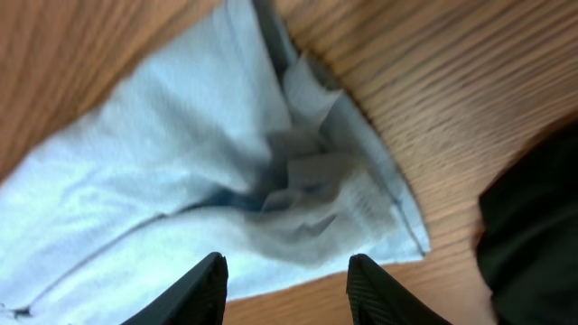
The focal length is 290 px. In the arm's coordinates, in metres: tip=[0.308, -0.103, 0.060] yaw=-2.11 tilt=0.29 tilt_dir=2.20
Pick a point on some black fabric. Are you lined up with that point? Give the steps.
Black fabric: pixel (528, 203)
Where the gripper would land: (298, 174)
Error right in the picture: about 0.105 m
Error up in the picture: about -0.012 m
Picture right, in the arm's axes = (cos(yaw), sin(yaw)) = (cos(-2.11), sin(-2.11)) = (-0.513, -0.858)
Picture up, in the arm's axes = (-sin(yaw), cos(yaw)) = (0.858, -0.513)
Move = error right * picture right + error up * picture up = 0.105 * (-0.513, -0.858) + (-0.012) * (0.858, -0.513) = (-0.064, -0.084) m
Target = tip + move = (0.308, -0.103) + (-0.064, -0.084) = (0.244, -0.187) m
Length of the move = sqrt((-0.064)^2 + (-0.084)^2) = 0.106 m
Lined up (within 0.02 m)? 0.106 >= 0.02, so no
